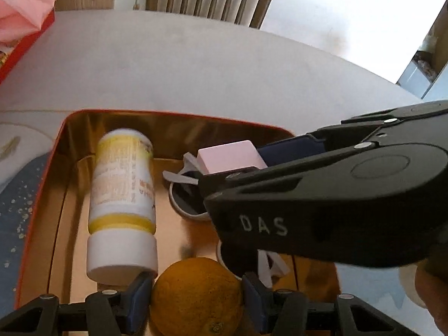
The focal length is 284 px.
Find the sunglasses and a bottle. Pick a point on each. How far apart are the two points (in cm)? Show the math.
Sunglasses: at (183, 195), depth ~ 22.8 cm
Bottle: at (122, 200), depth ~ 17.1 cm
Gap across the image ~ 3.7 cm
Depth gap = 22.8 - 17.1 = 5.7 cm
Straight-line distance = sqrt(gap across the image**2 + depth gap**2) = sqrt(3.7**2 + 5.7**2) = 6.8 cm
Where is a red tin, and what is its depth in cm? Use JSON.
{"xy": [40, 220], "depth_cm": 15.4}
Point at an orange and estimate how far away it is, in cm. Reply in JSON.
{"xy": [197, 301], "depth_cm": 12.9}
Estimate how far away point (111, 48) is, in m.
0.349
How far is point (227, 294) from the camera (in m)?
0.133
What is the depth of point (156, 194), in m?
0.231
